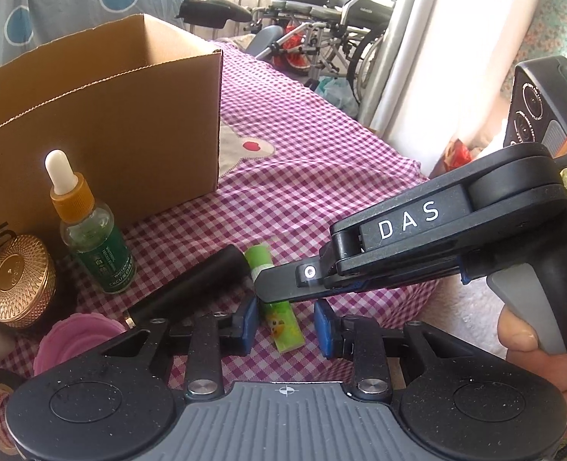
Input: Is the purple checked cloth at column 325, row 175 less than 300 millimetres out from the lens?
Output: Yes.
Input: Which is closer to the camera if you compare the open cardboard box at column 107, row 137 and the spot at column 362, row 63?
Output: The open cardboard box at column 107, row 137.
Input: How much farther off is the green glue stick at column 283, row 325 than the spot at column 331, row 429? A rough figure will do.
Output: Approximately 97 millimetres.
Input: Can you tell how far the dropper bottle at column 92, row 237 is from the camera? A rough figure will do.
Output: Approximately 116 millimetres.
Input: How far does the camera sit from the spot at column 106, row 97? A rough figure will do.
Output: Approximately 109 millimetres.
